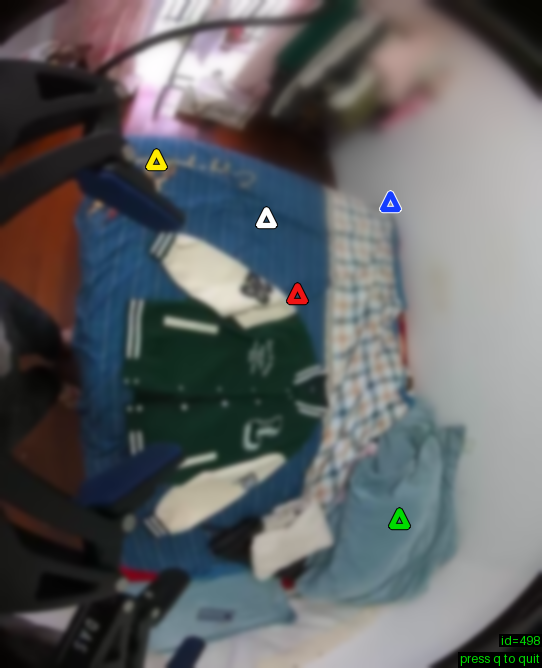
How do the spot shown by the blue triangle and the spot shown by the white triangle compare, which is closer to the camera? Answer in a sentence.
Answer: In the depth comparison of the spot shown by the blue triangle and the spot shown by the white triangle, the closer one is the spot shown by the white triangle.
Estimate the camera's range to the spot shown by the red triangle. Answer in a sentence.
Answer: Measured from the camera, the spot shown by the red triangle is 34.2 inches away.
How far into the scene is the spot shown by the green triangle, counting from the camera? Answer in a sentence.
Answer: Measured from the camera, the spot shown by the green triangle is 24.4 inches away.
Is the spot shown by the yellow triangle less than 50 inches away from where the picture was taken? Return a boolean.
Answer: True
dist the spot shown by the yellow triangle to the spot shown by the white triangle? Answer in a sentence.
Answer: The spot shown by the yellow triangle and the spot shown by the white triangle are 17.0 inches apart.
